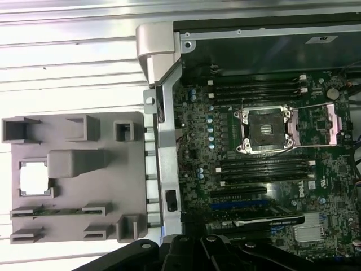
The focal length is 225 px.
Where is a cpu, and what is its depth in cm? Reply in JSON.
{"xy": [34, 178], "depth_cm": 34.7}
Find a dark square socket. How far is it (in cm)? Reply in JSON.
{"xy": [264, 129], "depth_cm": 35.8}
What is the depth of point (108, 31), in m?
0.380
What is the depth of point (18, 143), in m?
0.334
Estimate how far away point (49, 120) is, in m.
0.366
